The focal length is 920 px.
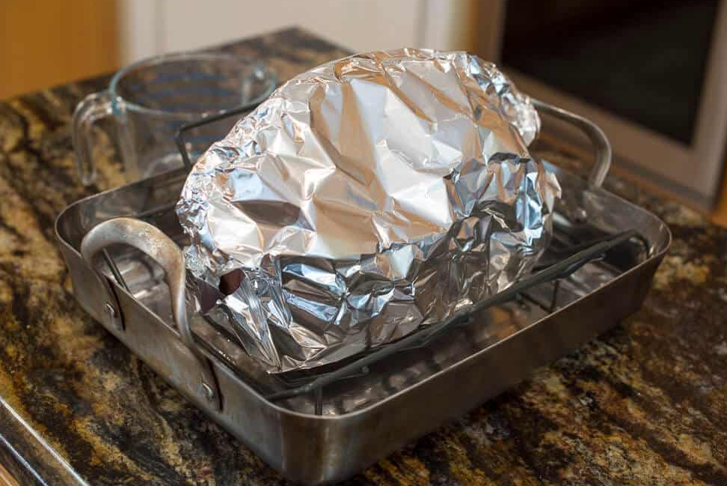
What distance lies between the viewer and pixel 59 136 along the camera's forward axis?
3.13ft

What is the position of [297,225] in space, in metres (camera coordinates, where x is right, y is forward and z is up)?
(-0.04, 0.55, 0.01)

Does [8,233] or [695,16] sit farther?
[695,16]

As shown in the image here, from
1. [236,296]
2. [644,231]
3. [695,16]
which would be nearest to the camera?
[236,296]

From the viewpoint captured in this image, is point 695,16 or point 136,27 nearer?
point 695,16

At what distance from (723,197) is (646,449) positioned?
1.17 metres

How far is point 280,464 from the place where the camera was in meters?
0.55

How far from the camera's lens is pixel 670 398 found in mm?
652

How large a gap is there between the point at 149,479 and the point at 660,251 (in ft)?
1.27

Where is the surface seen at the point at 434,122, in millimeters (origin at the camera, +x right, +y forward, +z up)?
(48, 617, 81)

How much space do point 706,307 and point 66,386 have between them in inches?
19.7

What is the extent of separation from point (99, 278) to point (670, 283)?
1.54 feet

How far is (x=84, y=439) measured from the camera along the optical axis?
585mm

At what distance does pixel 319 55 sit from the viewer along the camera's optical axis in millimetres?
1157

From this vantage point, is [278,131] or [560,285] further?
[560,285]

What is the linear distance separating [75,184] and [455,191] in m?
0.43

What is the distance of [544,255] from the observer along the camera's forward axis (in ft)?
2.38

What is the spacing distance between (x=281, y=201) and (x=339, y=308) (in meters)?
0.07

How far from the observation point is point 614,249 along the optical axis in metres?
0.73

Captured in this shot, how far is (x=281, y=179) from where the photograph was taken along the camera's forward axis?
57 centimetres

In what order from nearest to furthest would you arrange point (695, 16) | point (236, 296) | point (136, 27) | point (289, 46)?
point (236, 296), point (289, 46), point (695, 16), point (136, 27)

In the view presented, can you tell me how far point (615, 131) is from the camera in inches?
67.7

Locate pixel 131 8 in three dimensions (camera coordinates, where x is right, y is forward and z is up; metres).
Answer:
(-0.54, 2.15, 0.55)
